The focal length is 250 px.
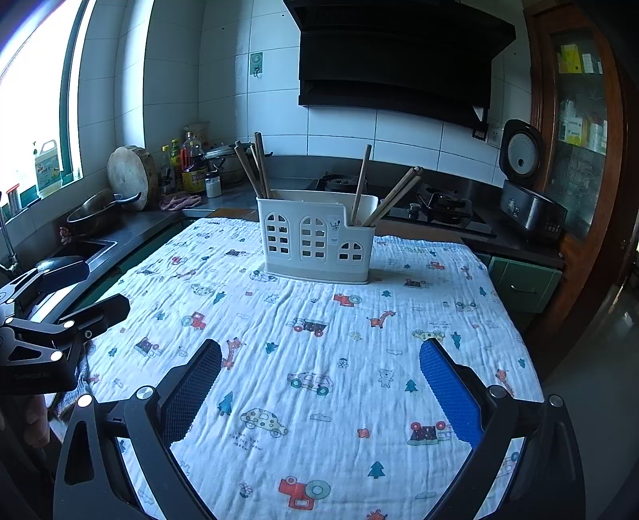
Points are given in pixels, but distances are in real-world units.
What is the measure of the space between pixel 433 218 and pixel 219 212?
757 mm

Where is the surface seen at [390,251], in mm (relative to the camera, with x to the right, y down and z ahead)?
(163, -48, 540)

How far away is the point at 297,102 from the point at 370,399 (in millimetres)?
1254

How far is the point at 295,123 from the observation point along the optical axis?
1073 mm

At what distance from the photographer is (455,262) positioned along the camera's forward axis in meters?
0.512

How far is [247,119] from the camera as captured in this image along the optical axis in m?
1.089

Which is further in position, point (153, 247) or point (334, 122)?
point (334, 122)

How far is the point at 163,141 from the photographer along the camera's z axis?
0.900m

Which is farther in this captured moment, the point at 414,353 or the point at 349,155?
the point at 349,155

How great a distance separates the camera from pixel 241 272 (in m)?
0.459

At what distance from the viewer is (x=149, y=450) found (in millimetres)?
38

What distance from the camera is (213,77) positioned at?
956mm

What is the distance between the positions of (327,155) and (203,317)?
1052 millimetres

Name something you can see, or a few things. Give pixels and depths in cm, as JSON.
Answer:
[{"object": "stove", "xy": [439, 204], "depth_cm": 86.7}]

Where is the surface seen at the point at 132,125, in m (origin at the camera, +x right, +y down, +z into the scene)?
(-0.875, -0.688, 0.749)

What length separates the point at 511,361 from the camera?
0.881 feet

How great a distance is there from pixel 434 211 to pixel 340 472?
92.0 centimetres

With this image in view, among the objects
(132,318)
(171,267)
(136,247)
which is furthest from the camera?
(136,247)
